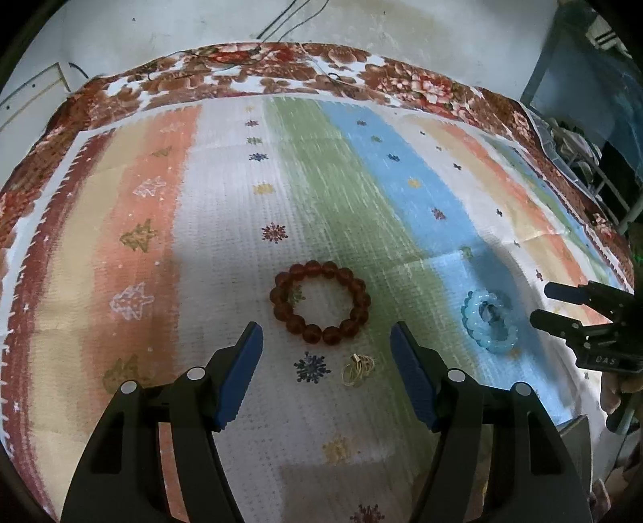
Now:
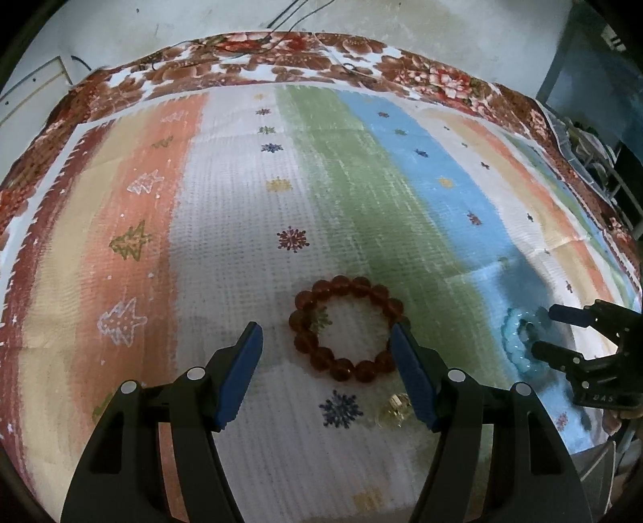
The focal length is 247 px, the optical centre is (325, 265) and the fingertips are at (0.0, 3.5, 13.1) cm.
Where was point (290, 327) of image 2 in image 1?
[270, 300]
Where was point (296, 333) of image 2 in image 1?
[275, 305]
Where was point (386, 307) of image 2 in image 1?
[351, 286]
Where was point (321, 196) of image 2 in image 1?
[299, 198]
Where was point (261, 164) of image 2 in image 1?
[249, 171]
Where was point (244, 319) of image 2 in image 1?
[235, 296]
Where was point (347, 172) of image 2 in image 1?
[322, 177]
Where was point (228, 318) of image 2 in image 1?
[222, 295]
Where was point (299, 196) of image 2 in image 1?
[280, 198]
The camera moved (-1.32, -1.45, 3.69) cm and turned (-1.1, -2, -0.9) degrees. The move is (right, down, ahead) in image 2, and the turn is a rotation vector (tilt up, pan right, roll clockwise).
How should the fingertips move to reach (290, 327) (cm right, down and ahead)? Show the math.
Same point in image 1: (270, 300)
Lens distortion: small
With the camera's turn undone = (270, 300) rotated by (1.1, 2, 0.9) degrees = (279, 294)
Shift in y = 294 - 327 = -33 px
Pixels from centre = 294 - 265 = 29 px
Depth = (focal length × move down - pixels from centre × move ahead) / shift = (247 × (-1.45) - 29 × 3.69) / (-33) = (-358.15 - 107.01) / (-33) = -465.16 / (-33) = 14.1 cm
Right of the camera = (x - centre x) × depth / focal length = (290 - 325) × 14.1 / 247 = -2.0 cm
Down from the camera = (y - centre y) × depth / focal length = (327 - 265) × 14.1 / 247 = 3.5 cm
Offset = (right, down, depth) - fingertips = (-2.0, 3.5, 14.1) - (0.0, 3.5, 13.1) = (-2.0, 0.0, 1.0) cm
Would the fingertips close on that exact spot? maybe
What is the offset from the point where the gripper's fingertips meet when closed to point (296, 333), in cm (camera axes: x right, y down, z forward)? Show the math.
Same point in image 1: (275, 305)
Lens distortion: small
With the camera's turn undone = (275, 305) rotated by (1.1, 2, 0.9) degrees = (283, 299)
Shift in y = 299 - 333 = -34 px
Pixels from centre = 299 - 265 = 34 px
Depth = (focal length × move down - pixels from centre × move ahead) / shift = (247 × (-1.45) - 34 × 3.69) / (-34) = (-358.15 - 125.46) / (-34) = -483.61 / (-34) = 14.2 cm
Right of the camera = (x - centre x) × depth / focal length = (296 - 325) × 14.2 / 247 = -1.7 cm
Down from the camera = (y - centre y) × depth / focal length = (333 - 265) × 14.2 / 247 = 3.9 cm
Offset = (right, down, depth) - fingertips = (-1.7, 3.9, 14.2) - (0.0, 3.5, 13.1) = (-1.7, 0.4, 1.1) cm
Would the fingertips close on that exact spot? maybe
